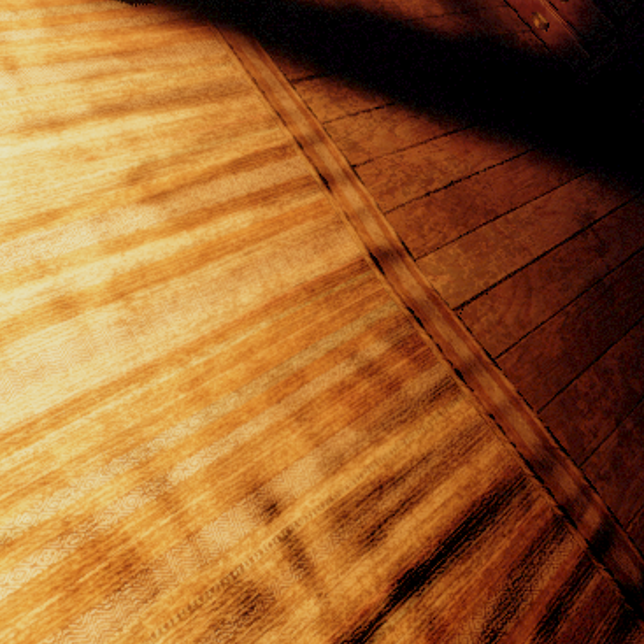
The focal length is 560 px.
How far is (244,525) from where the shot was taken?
5.40ft

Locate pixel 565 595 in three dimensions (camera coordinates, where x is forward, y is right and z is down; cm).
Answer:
(178, 78, 85)

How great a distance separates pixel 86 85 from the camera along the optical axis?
2.08m

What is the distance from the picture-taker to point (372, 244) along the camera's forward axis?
2.14 meters

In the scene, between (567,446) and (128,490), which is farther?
(567,446)

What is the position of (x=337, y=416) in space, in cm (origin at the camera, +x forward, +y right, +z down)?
(183, 6, 29)

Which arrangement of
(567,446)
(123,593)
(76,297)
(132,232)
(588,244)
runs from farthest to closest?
(588,244)
(567,446)
(132,232)
(76,297)
(123,593)

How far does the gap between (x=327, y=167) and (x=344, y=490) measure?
1223 mm

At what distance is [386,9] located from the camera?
2.84 metres

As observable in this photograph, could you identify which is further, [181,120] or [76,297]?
[181,120]

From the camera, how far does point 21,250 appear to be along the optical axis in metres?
1.79

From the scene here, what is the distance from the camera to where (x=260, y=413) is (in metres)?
1.77

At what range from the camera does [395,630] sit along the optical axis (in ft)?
5.37

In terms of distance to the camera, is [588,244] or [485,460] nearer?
[485,460]

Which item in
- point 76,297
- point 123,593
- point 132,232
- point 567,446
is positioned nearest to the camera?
point 123,593

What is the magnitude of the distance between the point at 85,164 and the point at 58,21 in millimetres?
664

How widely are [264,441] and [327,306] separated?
1.62ft

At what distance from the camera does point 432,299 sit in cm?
212

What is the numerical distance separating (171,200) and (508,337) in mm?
1347

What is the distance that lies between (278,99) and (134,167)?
0.68 metres

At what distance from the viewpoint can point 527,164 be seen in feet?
8.64

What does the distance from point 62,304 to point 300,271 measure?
0.71 meters

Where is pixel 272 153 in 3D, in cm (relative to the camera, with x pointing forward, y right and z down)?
(218, -18, -66)
